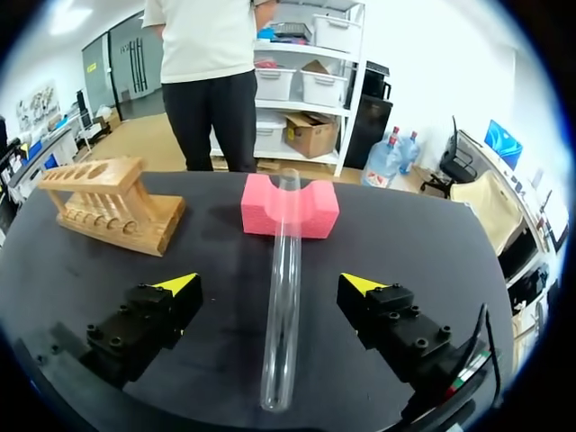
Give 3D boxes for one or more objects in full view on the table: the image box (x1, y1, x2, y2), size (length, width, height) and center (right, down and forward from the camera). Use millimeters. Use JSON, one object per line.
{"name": "pink foam block", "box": [241, 174, 339, 238], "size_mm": [79, 38, 40], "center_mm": [1, -5, 174]}

